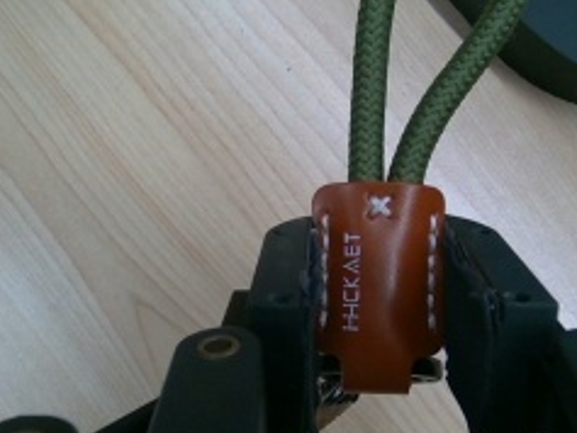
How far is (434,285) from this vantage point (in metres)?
0.091

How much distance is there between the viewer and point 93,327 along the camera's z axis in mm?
220

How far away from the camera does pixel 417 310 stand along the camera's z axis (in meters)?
0.089

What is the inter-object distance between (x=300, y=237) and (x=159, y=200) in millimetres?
141

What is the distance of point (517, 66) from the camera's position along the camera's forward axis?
0.217 metres

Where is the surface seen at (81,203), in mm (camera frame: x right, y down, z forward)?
(-85, -5, 227)

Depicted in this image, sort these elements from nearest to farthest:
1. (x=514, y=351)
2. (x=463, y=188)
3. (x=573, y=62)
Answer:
(x=514, y=351)
(x=573, y=62)
(x=463, y=188)

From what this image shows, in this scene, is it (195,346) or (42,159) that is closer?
(195,346)

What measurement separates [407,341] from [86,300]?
16.8 centimetres

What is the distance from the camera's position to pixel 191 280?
220 mm

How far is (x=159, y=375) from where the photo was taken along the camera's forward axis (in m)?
0.216

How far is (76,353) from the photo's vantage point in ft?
0.721

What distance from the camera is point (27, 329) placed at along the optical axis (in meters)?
0.222

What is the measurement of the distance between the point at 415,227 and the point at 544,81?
0.160 metres

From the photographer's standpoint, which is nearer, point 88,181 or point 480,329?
point 480,329

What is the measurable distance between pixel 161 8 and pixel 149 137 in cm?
5.7

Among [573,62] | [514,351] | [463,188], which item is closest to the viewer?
[514,351]

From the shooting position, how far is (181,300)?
21.9 centimetres

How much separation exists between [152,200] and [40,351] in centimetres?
7.6

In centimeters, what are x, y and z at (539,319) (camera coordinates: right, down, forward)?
(3.5, 1.4, 7.0)

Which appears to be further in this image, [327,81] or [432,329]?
[327,81]

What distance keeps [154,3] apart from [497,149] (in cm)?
15.9

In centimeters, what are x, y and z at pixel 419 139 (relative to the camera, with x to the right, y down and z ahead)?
(2.4, -1.4, 9.6)
